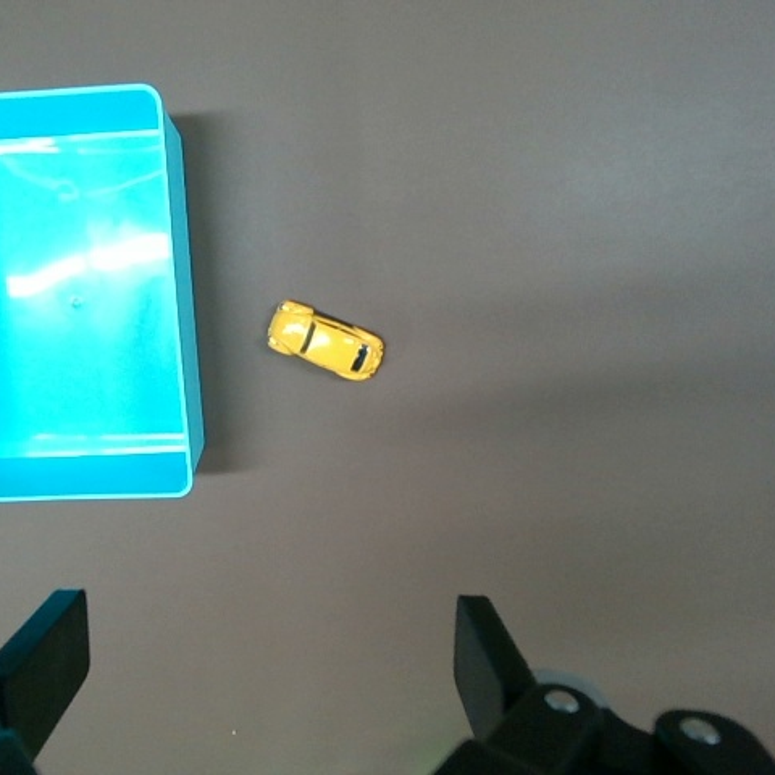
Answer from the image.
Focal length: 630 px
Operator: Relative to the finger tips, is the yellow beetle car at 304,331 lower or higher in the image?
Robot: Higher.
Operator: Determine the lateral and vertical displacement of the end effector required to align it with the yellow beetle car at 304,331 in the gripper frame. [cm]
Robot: Right 0.3 cm and up 8.3 cm.
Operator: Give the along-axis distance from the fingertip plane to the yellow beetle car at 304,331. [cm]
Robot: About 40.6 cm.
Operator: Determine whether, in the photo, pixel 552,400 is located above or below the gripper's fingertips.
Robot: Above.
